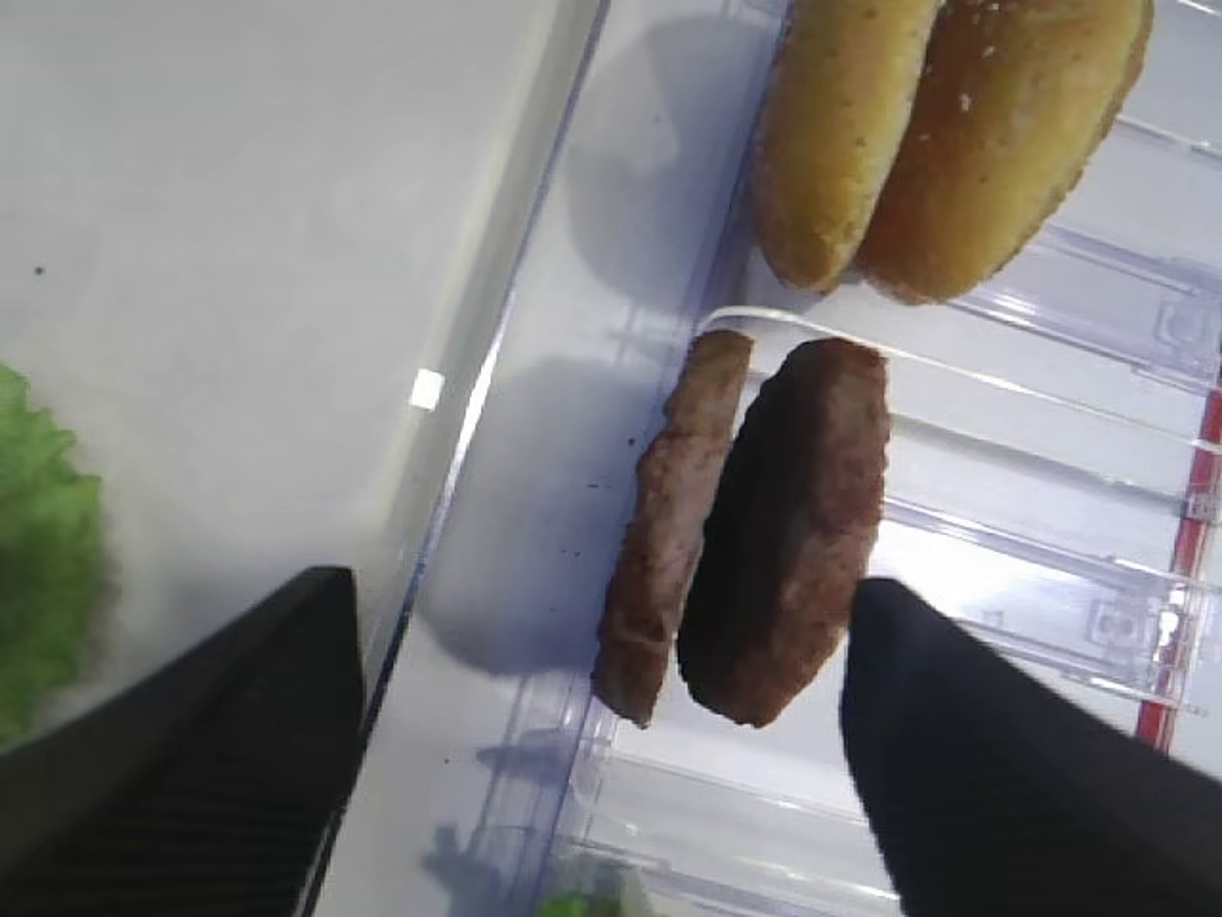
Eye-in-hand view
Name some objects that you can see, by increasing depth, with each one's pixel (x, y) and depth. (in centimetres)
- brown burger patty: [678, 474]; 17.4 cm
- brown burger patty: [791, 530]; 18.2 cm
- green lettuce leaf: [50, 514]; 23.2 cm
- clear plastic tray: [258, 258]; 26.5 cm
- clear plastic tray: [1049, 472]; 28.9 cm

